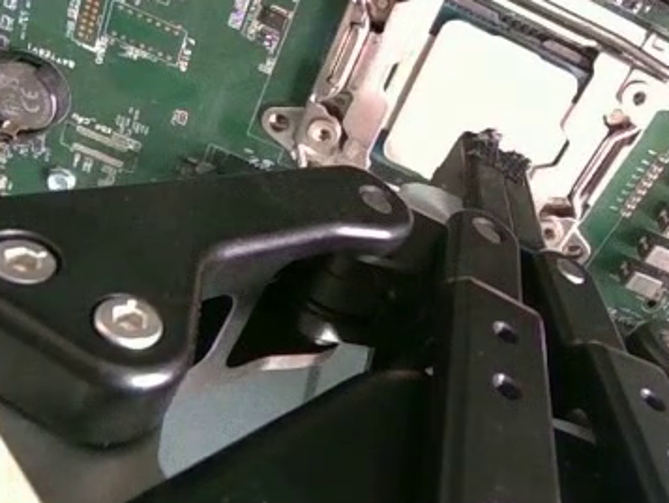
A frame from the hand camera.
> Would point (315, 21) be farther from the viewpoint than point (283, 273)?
Yes.
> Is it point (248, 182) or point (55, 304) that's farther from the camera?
Point (248, 182).
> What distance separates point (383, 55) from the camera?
About 0.186 metres.
